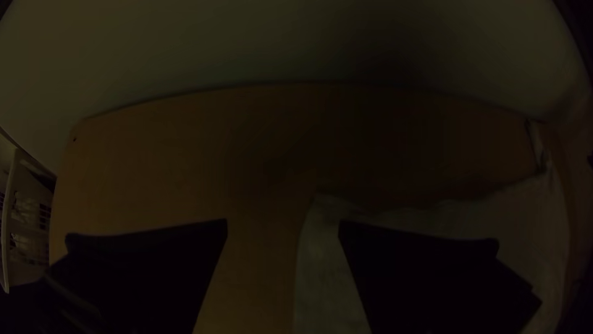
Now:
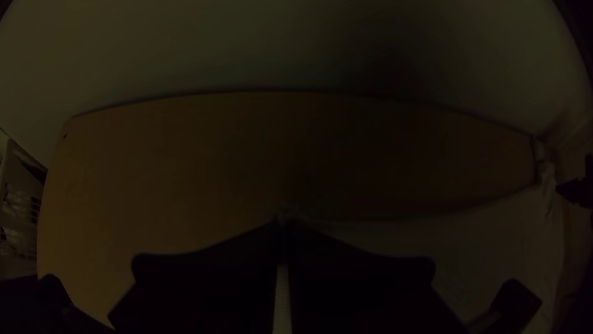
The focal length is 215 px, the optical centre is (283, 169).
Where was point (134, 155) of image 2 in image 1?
[143, 149]
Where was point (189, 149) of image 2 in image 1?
[193, 140]
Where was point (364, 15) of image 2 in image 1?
[340, 11]
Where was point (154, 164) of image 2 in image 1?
[161, 155]
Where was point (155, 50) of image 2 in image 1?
[158, 55]
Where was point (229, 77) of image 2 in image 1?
[226, 76]
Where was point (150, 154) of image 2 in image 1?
[158, 147]
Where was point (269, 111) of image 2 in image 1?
[262, 103]
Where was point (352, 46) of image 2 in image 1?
[333, 40]
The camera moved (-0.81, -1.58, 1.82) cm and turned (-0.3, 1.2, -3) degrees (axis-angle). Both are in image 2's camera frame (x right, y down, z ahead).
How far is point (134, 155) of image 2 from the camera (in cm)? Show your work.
In image 1: (143, 149)
Lens distortion: too large to triangulate
Depth ≈ 15.7 cm
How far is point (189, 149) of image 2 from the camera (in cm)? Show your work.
In image 1: (193, 140)
Lens distortion: too large to triangulate
Depth ≈ 16.0 cm
